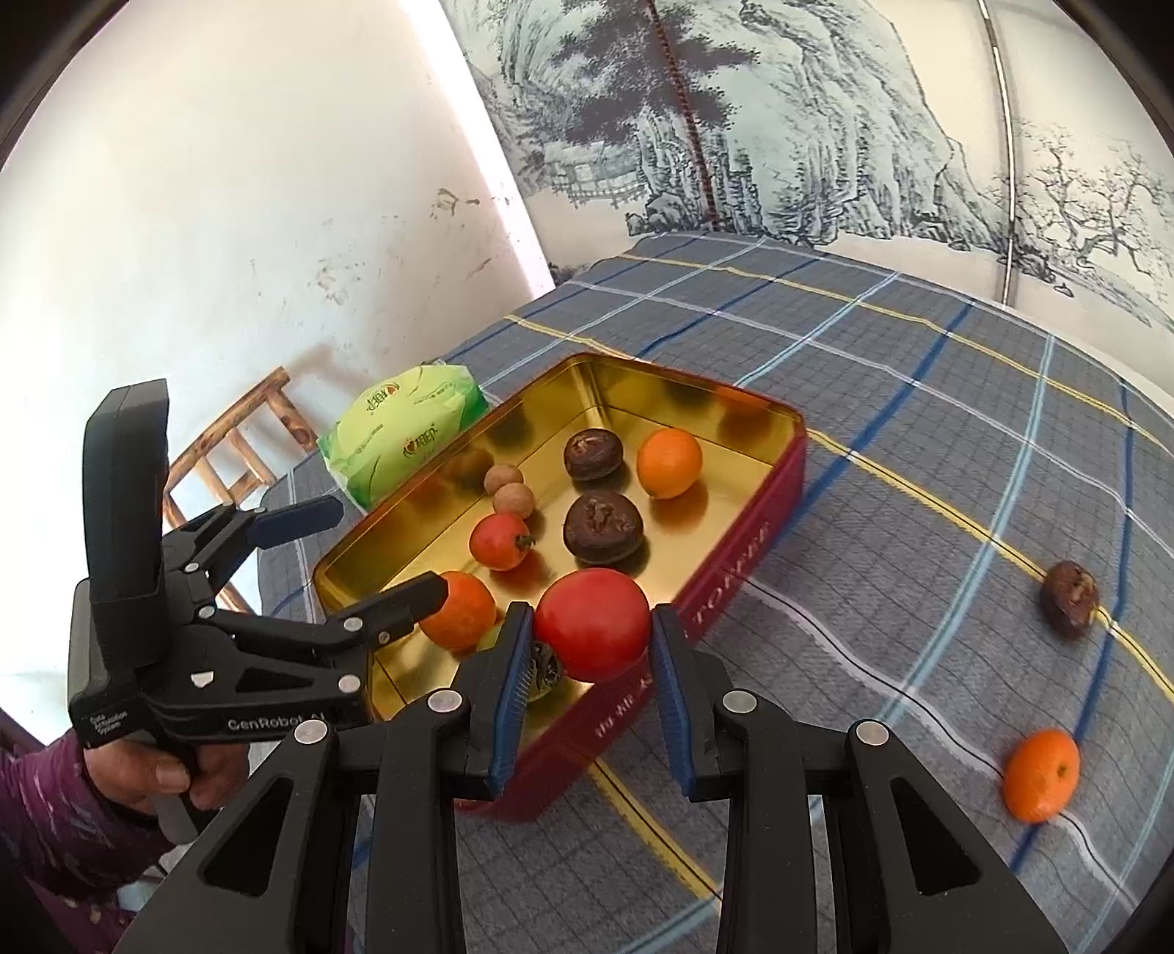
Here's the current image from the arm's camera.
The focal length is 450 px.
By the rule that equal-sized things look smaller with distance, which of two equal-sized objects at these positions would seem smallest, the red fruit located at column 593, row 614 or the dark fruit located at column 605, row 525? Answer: the dark fruit
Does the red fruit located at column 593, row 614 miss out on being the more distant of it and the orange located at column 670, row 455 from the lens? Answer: yes
